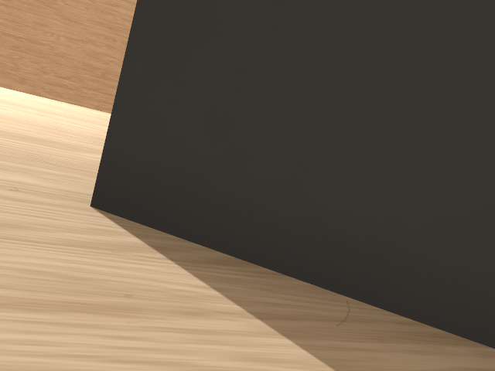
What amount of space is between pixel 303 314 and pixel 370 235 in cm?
4.7

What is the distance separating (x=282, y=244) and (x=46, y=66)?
2.82 meters

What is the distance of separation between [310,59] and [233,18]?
3.7 cm

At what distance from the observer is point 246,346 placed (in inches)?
5.49

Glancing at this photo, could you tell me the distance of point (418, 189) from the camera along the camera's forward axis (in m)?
0.19

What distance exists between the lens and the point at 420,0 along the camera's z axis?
18.2 cm

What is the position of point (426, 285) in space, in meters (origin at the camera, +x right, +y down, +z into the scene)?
(0.073, 0.041, 0.195)

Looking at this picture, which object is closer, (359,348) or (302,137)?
(359,348)

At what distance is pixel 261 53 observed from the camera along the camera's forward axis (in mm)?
198

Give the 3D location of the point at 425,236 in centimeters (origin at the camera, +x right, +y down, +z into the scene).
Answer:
(7.2, 2.1, 19.3)

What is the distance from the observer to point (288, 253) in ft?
0.68

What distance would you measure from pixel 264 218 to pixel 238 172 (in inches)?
0.89

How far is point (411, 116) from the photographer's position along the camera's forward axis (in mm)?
188

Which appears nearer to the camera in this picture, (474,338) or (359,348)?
(359,348)

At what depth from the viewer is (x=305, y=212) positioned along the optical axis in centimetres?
20.2

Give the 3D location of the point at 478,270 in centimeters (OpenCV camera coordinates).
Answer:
(9.2, 3.4, 19.0)

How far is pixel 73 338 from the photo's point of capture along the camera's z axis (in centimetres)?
12.0

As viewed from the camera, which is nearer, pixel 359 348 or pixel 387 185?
pixel 359 348

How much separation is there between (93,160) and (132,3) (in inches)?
106.17

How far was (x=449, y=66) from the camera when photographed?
0.18 m

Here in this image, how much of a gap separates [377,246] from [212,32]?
113mm
